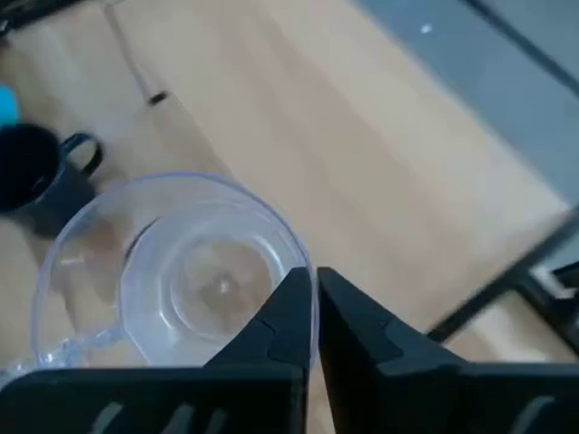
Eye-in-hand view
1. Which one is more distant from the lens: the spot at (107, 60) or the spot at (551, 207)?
The spot at (107, 60)
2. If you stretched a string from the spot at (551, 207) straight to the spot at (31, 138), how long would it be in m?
About 0.486 m
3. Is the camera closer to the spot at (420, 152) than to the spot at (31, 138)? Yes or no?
Yes
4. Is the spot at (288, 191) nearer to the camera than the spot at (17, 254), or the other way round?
The spot at (288, 191)
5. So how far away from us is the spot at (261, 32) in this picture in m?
About 0.366 m
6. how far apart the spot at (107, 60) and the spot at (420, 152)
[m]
About 0.458 m
